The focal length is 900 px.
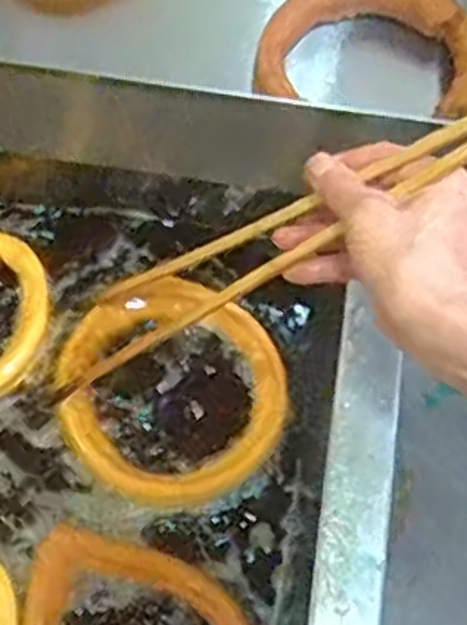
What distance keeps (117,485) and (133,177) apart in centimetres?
25.1

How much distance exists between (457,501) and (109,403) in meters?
0.882

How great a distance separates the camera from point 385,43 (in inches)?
27.39

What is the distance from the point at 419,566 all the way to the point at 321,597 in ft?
3.136

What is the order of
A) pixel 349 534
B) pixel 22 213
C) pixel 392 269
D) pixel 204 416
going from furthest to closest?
pixel 22 213
pixel 204 416
pixel 349 534
pixel 392 269

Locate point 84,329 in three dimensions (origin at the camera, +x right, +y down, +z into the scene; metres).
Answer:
(-0.113, 0.013, 0.675)

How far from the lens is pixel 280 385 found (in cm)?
66.6

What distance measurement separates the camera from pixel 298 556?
0.613 m

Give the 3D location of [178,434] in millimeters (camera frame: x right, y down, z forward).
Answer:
(-40, 88, 648)

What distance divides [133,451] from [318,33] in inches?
13.71

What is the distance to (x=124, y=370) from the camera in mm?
663

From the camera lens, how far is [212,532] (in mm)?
616

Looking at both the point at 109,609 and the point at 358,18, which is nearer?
the point at 109,609

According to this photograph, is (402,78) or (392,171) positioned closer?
(392,171)

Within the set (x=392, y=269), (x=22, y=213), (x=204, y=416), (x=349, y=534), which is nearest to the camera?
(x=392, y=269)

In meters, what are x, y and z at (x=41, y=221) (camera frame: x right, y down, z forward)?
(-0.156, -0.074, 0.721)

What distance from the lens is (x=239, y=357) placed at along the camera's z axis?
0.671 m

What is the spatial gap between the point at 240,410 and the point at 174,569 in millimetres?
124

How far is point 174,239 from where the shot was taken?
2.325 feet

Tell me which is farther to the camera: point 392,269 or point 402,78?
point 402,78

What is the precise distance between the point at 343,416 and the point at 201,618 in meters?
0.163

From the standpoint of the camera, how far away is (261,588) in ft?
1.968

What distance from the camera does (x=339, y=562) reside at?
1.773 feet
